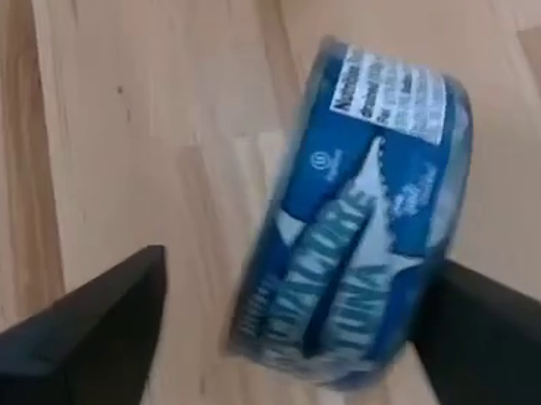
Q1. Exercise: find the lateral displacement from the fingertips to the blue-labelled can seen at <363, 212>. Give it in millimeters. A rough figure will do.
A1. right 10mm

Q2. From the gripper's perspective, how far above or below its aim is the blue-labelled can seen at <363, 212> in millimeters? A rough figure will do.
A2. up 24mm

